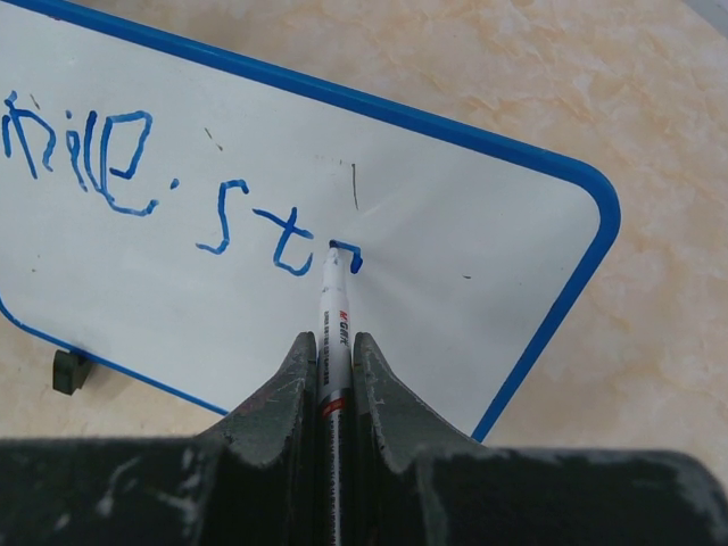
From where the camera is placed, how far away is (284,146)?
0.187 meters

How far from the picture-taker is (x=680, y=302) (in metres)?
0.327

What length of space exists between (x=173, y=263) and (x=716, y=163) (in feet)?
1.187

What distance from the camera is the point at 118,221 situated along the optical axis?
23.7 centimetres

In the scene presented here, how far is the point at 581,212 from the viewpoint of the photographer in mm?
165

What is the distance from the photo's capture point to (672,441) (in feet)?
1.025

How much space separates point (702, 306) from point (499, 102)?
0.195 m

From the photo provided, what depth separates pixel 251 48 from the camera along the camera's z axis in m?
0.376

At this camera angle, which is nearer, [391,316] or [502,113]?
[391,316]

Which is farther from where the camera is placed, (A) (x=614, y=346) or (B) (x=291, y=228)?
(A) (x=614, y=346)

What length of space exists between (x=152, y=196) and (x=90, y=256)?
0.067m

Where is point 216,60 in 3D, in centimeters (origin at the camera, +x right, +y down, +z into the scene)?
(-5.3, -7.7, 17.7)

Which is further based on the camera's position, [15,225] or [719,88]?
[719,88]

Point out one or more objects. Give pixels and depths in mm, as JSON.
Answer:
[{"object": "whiteboard", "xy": [463, 239], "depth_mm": 185}, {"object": "marker", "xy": [336, 298], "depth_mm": 159}]

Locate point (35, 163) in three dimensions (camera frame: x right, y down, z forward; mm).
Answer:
(-158, -53, 231)

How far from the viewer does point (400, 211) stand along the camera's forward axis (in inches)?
7.34

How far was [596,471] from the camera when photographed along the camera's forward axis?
0.033 metres

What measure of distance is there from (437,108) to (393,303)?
205 millimetres
